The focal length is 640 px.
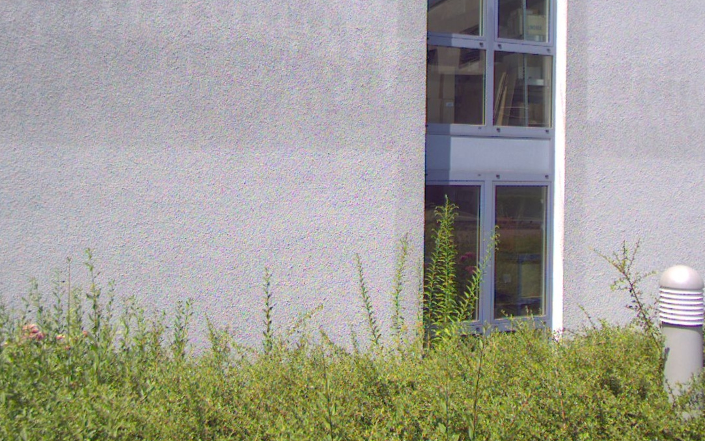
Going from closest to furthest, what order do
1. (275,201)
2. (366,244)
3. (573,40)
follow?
1. (275,201)
2. (366,244)
3. (573,40)

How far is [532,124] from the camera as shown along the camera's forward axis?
7.87 meters

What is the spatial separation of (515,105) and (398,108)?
6.25 feet

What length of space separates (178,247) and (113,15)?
218 centimetres

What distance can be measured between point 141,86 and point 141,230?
4.29 ft

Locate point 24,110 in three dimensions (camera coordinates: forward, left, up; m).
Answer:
(5.45, 2.90, 0.93)

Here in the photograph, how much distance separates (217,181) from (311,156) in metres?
1.01

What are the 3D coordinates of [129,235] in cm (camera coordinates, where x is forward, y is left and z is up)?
(591, 210, -14)

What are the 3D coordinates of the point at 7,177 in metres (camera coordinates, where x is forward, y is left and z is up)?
(5.43, 3.04, 0.36)

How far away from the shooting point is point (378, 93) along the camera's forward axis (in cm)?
684

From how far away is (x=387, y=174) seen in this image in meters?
6.97

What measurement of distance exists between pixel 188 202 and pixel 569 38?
493 cm

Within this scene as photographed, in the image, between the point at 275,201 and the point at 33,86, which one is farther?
the point at 275,201

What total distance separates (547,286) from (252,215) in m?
3.93

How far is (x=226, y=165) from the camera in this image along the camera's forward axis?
623 centimetres

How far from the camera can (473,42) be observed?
747 cm

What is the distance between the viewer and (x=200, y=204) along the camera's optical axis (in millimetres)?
6153

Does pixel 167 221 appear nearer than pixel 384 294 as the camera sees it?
Yes

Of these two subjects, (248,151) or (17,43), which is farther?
(248,151)

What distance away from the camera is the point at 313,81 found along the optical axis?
21.5ft

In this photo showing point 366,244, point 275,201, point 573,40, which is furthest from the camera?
point 573,40

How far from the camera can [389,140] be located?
22.8ft

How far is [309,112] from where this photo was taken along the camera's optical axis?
655 centimetres
